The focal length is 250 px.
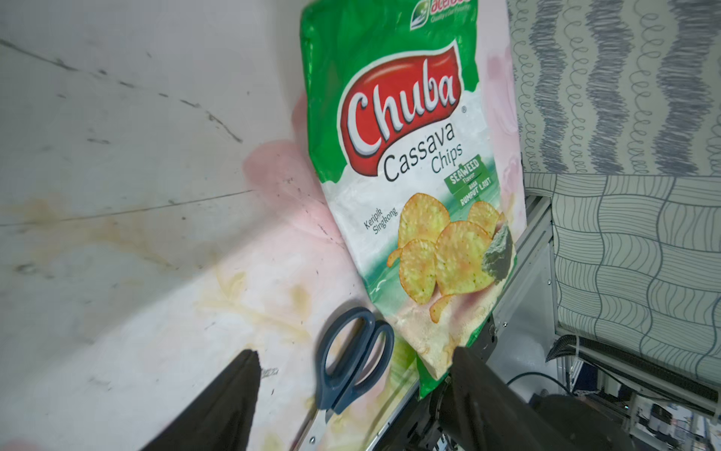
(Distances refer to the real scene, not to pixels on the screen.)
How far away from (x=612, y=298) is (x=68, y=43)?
63.1cm

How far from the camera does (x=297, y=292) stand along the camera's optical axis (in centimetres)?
16.2

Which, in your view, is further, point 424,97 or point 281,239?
point 424,97

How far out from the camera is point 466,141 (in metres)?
0.240

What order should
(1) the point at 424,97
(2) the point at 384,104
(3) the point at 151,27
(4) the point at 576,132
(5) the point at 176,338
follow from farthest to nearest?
(4) the point at 576,132 → (1) the point at 424,97 → (2) the point at 384,104 → (5) the point at 176,338 → (3) the point at 151,27

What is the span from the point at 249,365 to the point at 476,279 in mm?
206

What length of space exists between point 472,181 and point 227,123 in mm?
210

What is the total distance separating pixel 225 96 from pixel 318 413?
195mm

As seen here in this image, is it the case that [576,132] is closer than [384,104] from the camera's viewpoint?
No

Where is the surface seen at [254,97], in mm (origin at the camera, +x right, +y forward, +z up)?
(-53, 132, 60)

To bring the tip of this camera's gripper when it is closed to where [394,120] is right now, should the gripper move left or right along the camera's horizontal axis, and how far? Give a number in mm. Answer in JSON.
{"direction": "right", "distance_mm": 28}

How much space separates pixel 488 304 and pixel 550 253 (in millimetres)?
289

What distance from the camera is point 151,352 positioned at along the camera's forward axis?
120mm

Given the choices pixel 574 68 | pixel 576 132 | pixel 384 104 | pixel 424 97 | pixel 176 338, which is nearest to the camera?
pixel 176 338

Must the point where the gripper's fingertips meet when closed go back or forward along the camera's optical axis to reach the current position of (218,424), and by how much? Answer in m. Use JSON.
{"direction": "back", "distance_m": 0.026}

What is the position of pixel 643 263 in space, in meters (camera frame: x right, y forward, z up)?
(0.399, 0.351, -0.058)

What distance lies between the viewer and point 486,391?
72mm

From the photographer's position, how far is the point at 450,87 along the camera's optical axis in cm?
21.5

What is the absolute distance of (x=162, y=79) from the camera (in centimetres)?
10.9

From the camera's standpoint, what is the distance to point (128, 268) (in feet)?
0.365

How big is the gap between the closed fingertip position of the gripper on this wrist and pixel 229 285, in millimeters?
82

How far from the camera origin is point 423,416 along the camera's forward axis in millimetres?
250

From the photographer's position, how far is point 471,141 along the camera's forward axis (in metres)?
0.243

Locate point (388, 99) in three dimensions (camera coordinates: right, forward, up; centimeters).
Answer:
(2.3, 17.8, 7.9)

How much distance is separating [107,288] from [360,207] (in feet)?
0.442

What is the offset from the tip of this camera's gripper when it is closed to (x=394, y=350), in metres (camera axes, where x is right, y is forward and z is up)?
(0.035, 0.133, -0.060)

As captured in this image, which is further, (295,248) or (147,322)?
(295,248)
